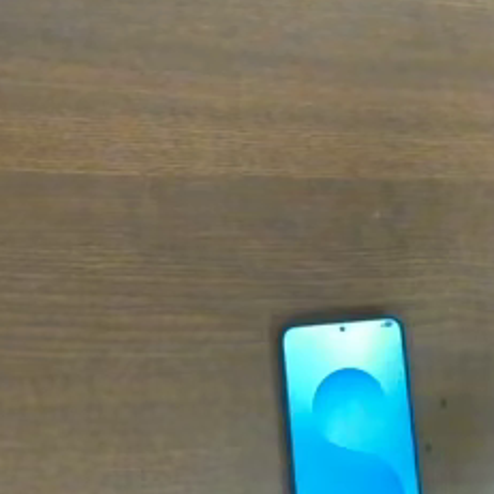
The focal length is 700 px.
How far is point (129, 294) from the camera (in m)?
0.397
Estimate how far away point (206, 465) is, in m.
0.389
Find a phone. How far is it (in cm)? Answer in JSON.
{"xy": [351, 422], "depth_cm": 39.9}
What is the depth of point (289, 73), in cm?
43.8
